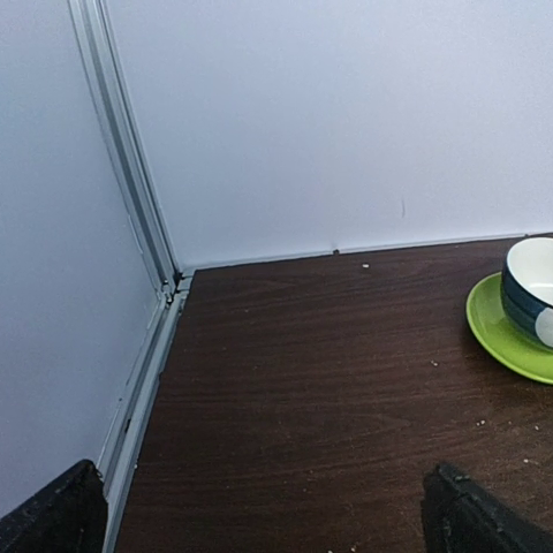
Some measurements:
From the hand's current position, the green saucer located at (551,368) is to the right.
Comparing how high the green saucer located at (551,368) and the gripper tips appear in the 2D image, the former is higher.
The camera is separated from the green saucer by 25cm.
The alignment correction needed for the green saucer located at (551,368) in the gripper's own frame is 23cm right and 7cm down.
